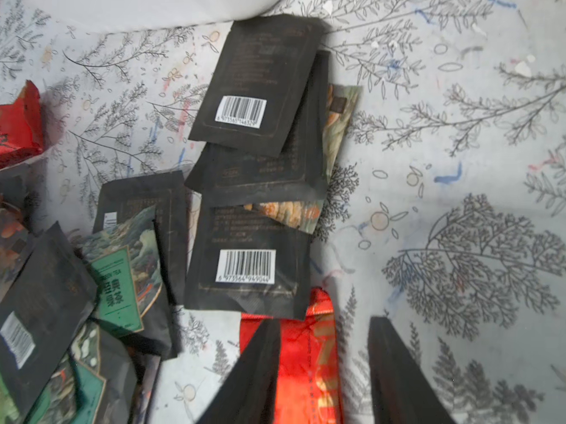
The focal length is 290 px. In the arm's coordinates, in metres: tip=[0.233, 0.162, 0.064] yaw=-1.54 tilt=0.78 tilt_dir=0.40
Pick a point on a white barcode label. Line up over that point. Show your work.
White barcode label: pixel (244, 267)
Spot straight below the gripper: (360, 305)
Gap right in the picture ≈ -0.062 m
Gap up in the picture ≈ 0.016 m
Picture right, in the arm's axes = (cos(yaw), sin(yaw)) = (cos(-1.54), sin(-1.54)) = (0.031, -1.000)
Picture up, in the arm's axes = (-sin(yaw), cos(yaw)) = (1.000, 0.031)
Move = gap right * picture right + gap up * picture up = -0.062 * (0.031, -1.000) + 0.016 * (1.000, 0.031) = (0.014, 0.062) m
New position = tip + move = (0.233, 0.162) + (0.014, 0.062) = (0.247, 0.224) m
Distance to move = sqrt(0.014^2 + 0.062^2) = 0.064 m
Lined up before moving (within 0.02 m)? 0.064 >= 0.02, so no
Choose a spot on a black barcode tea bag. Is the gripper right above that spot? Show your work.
Black barcode tea bag: pixel (249, 104)
Spot straight below the gripper: (360, 305)
Gap right in the picture ≈ -0.059 m
Gap up in the picture ≈ 0.101 m
Picture right, in the arm's axes = (cos(yaw), sin(yaw)) = (cos(-1.54), sin(-1.54)) = (0.031, -1.000)
Picture up, in the arm's axes = (-sin(yaw), cos(yaw)) = (1.000, 0.031)
Move = gap right * picture right + gap up * picture up = -0.059 * (0.031, -1.000) + 0.101 * (1.000, 0.031) = (0.099, 0.062) m
New position = tip + move = (0.233, 0.162) + (0.099, 0.062) = (0.332, 0.224) m
Distance to move = sqrt(0.099^2 + 0.062^2) = 0.117 m
Lined up (within 0.02 m)? 0.117 >= 0.02, so no
